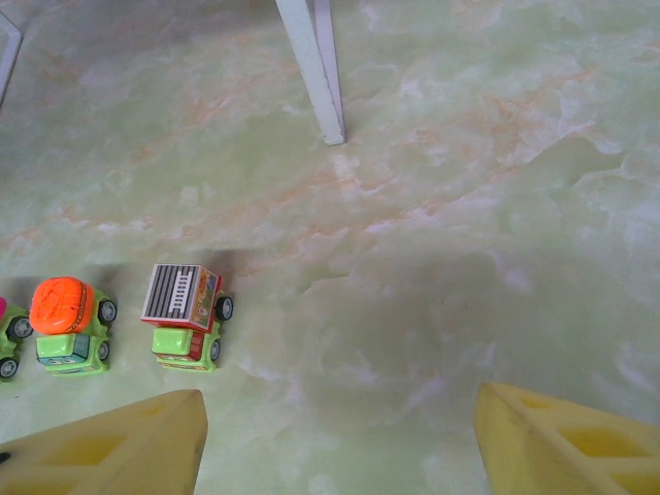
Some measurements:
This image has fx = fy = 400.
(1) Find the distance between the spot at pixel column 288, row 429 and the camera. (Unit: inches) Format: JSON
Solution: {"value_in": 7.6}
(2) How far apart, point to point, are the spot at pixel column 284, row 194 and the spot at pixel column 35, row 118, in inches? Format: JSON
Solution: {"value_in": 9.1}
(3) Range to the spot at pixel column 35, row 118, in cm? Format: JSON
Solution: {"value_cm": 31.8}
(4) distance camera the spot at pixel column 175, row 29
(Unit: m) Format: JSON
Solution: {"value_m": 0.328}
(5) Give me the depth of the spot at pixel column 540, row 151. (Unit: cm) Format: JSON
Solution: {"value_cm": 22.4}
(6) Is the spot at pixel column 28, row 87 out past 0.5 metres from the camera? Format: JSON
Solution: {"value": false}
